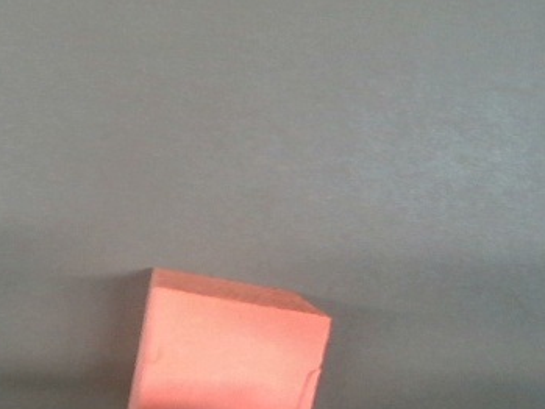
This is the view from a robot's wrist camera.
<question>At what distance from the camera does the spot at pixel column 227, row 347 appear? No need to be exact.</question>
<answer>19cm</answer>
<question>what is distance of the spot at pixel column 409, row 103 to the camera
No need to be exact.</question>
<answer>26cm</answer>
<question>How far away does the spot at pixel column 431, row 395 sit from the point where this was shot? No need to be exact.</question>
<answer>26cm</answer>
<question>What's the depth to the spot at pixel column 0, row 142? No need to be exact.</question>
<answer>23cm</answer>
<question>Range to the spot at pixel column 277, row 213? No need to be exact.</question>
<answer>25cm</answer>
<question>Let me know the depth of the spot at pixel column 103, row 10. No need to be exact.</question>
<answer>24cm</answer>
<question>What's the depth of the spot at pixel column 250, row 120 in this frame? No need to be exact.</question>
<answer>25cm</answer>
